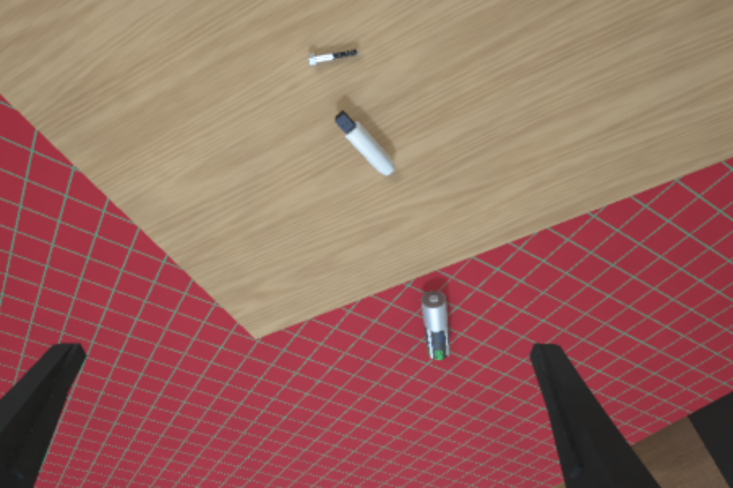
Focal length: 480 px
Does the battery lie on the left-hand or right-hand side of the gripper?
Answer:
right
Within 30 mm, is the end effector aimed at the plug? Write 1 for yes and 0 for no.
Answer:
0
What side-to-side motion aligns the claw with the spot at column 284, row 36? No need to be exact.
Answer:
31 mm to the left
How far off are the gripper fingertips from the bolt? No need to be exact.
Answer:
about 221 mm
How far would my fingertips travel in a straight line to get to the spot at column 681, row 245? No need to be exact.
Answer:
about 390 mm
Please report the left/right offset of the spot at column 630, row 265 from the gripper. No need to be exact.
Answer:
236 mm to the right
